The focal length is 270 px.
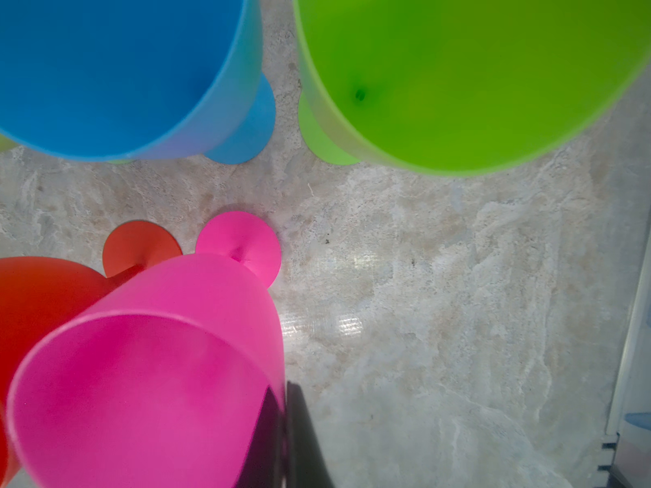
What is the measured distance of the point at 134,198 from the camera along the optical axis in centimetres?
21.3

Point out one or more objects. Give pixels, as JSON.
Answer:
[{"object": "pink wine glass", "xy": [150, 371]}]

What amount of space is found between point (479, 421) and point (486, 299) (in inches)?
4.98

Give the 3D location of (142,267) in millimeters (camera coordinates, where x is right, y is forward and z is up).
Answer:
(-166, 224, -20)

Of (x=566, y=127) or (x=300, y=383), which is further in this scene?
(x=300, y=383)

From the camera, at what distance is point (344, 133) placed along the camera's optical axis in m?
0.073

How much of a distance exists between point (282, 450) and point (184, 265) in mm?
65

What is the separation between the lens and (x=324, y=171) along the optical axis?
230 mm

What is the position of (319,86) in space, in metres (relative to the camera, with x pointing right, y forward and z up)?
(-0.002, 0.062, 0.034)

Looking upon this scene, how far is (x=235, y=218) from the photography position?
22.1 cm

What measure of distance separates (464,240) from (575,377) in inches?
7.05

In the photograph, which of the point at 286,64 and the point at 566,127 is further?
the point at 286,64

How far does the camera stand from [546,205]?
26.2cm

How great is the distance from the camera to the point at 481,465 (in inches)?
12.70

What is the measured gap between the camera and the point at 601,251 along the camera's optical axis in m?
0.278

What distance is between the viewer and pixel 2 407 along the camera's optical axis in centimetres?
7.0

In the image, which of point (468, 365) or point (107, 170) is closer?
point (107, 170)

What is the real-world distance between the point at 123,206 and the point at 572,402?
46.4 centimetres
